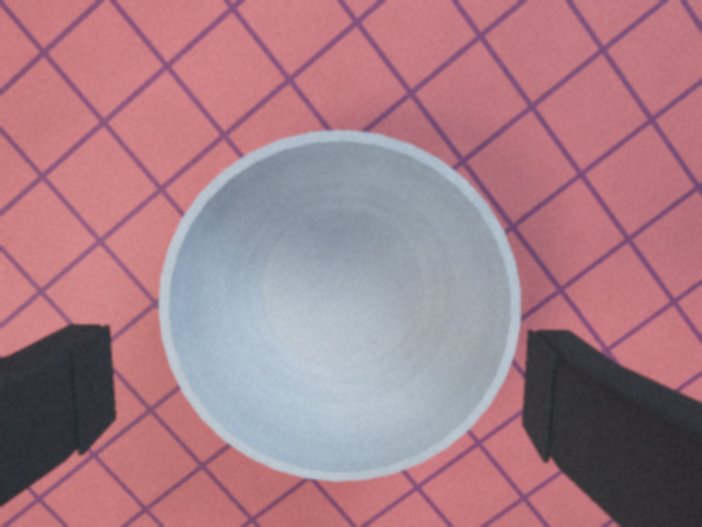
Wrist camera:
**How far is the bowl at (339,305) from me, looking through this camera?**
about 0.216 metres

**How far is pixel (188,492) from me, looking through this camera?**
about 0.234 metres

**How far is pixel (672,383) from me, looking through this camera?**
about 0.225 metres

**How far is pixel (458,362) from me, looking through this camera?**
about 0.202 metres

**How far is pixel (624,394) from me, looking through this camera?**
about 0.103 metres

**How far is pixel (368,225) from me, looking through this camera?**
about 0.210 metres

